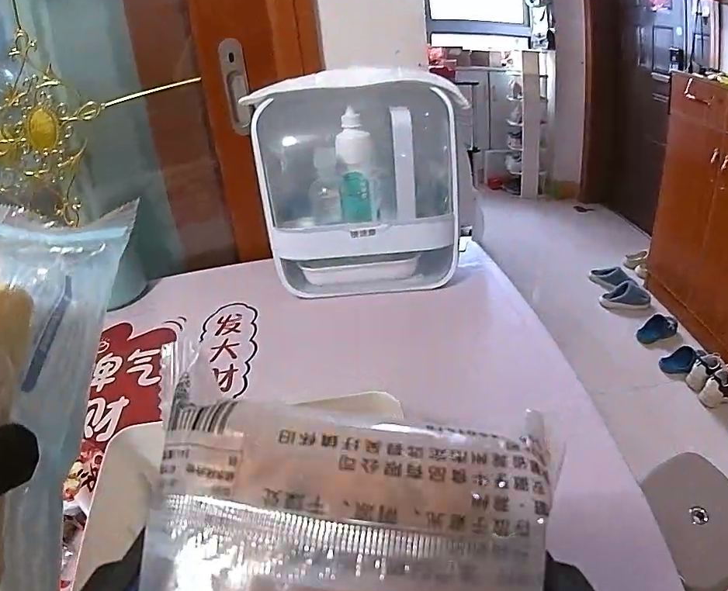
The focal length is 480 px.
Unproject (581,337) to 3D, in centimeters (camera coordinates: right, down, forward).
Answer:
(84.9, 13.4, 171.0)

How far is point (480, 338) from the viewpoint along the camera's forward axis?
55.2 cm

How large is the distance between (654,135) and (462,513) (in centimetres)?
303.3

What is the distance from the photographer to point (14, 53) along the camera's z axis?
1.860 feet

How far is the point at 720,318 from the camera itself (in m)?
1.487

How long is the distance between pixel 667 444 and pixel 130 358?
1470 mm

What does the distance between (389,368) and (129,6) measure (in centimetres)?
68.6

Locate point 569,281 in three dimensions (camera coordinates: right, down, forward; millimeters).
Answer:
(957, -95, 2082)

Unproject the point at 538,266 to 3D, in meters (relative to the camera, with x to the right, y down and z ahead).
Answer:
(0.852, -0.167, 2.229)

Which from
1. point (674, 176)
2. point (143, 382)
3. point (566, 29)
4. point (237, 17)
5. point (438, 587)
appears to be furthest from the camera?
point (566, 29)

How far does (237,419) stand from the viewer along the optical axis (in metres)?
0.092

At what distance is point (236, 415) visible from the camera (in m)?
0.093

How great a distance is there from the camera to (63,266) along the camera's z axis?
115 mm

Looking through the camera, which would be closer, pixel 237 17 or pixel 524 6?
pixel 237 17

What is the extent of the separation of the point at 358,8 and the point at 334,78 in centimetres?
18.1

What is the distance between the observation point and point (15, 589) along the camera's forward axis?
9.3 cm

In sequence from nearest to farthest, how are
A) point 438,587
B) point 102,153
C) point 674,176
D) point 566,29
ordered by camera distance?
point 438,587, point 102,153, point 674,176, point 566,29

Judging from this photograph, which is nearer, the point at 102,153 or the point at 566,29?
the point at 102,153

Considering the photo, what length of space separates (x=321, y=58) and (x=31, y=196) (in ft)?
1.842

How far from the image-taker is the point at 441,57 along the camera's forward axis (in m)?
2.857

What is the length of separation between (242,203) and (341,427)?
725 millimetres

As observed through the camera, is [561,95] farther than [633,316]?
Yes

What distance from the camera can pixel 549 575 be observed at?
0.260 feet
